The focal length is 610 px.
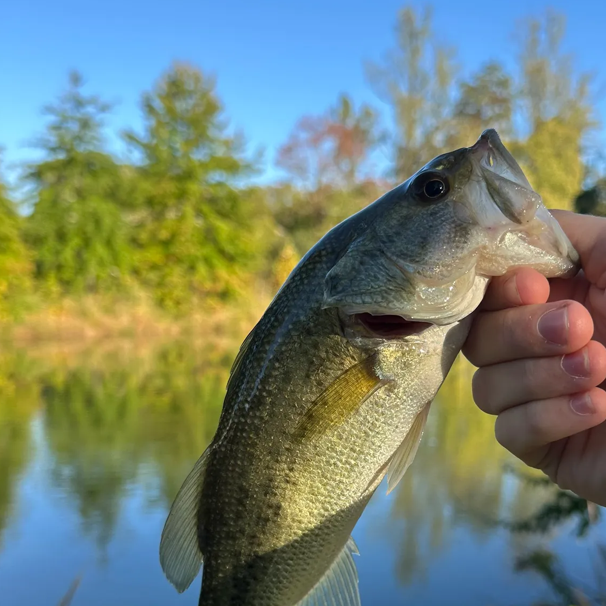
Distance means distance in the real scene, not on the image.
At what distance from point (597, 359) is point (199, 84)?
27146 millimetres

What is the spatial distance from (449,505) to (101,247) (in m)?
20.5

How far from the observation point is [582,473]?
1.94 meters

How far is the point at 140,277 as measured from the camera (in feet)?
85.3

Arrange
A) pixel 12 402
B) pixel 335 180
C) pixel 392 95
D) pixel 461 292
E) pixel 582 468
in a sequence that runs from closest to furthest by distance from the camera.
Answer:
pixel 461 292 → pixel 582 468 → pixel 12 402 → pixel 392 95 → pixel 335 180

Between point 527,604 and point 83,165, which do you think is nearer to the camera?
point 527,604

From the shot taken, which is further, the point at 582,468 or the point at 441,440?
the point at 441,440

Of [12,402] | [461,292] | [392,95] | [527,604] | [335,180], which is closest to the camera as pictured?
[461,292]

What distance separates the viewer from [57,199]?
25.6m

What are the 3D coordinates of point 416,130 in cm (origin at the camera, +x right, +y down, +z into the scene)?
(265, -402, 1440)

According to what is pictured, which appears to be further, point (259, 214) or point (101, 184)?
point (259, 214)

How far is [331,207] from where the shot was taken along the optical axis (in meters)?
25.7

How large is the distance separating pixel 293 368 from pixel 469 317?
0.59m

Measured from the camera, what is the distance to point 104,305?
2385cm

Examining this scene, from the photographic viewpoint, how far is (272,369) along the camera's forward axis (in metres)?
1.64

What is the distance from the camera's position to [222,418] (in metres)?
1.67

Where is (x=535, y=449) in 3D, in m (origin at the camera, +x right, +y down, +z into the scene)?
(0.79, 0.50, 2.02)

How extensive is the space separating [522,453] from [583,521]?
2.69 metres

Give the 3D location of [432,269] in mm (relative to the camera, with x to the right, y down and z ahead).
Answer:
(342, -87, 1604)

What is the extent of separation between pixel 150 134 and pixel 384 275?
2730 centimetres

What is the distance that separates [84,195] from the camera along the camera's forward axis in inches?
1014

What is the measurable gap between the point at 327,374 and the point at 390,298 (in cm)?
26

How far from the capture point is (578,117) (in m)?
17.8
